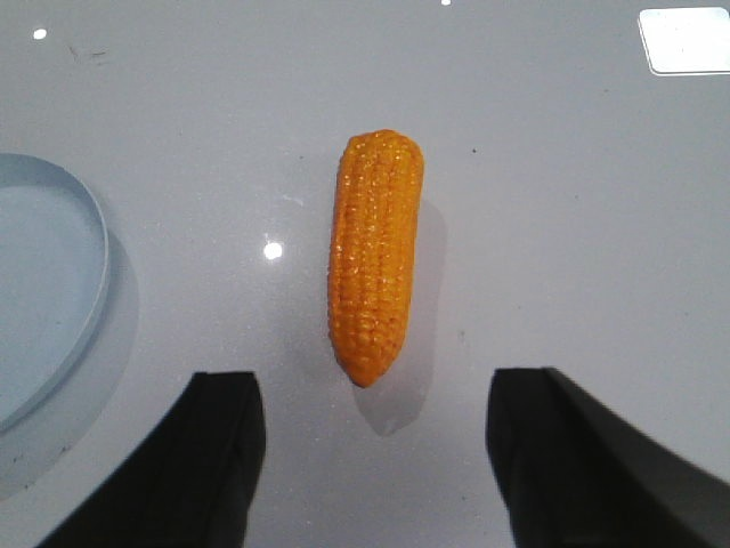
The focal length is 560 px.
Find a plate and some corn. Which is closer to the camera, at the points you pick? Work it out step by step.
Plate: pixel (54, 240), depth: about 33.1 cm
Corn: pixel (381, 164), depth: about 28.5 cm
Comparison: 28.5 < 33.1
Closer to the camera: corn
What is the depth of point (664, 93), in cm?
35.2
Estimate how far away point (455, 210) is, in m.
0.322
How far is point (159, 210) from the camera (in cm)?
33.8
